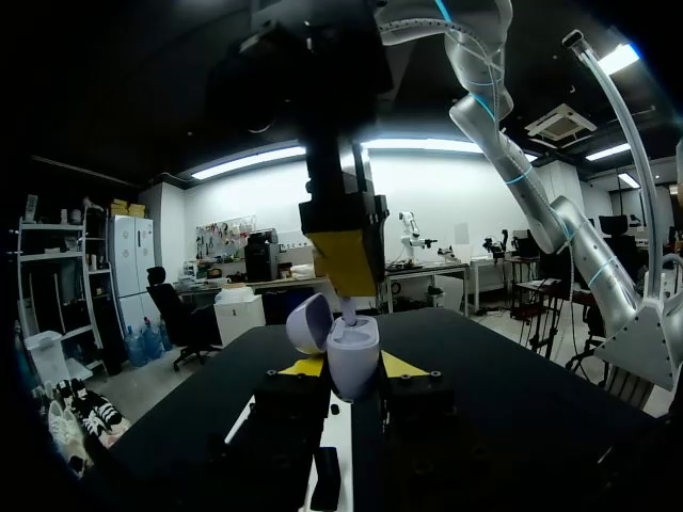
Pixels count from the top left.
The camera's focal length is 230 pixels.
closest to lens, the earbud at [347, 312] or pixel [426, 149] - The earbud at [347, 312].
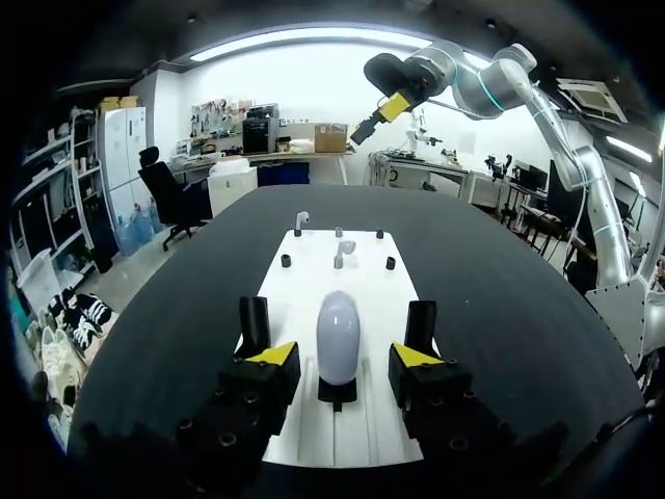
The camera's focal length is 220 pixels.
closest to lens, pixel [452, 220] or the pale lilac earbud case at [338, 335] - The pale lilac earbud case at [338, 335].
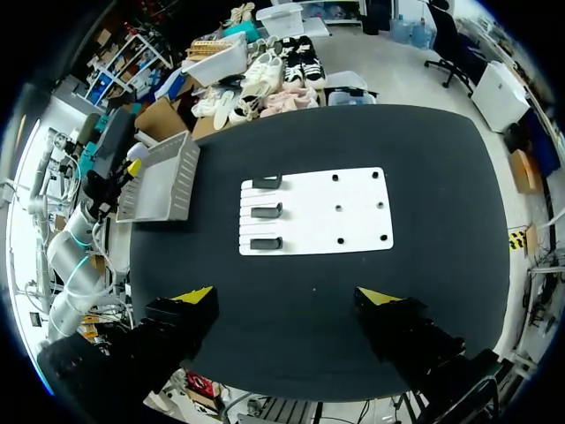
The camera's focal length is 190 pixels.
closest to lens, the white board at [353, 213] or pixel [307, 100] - The white board at [353, 213].
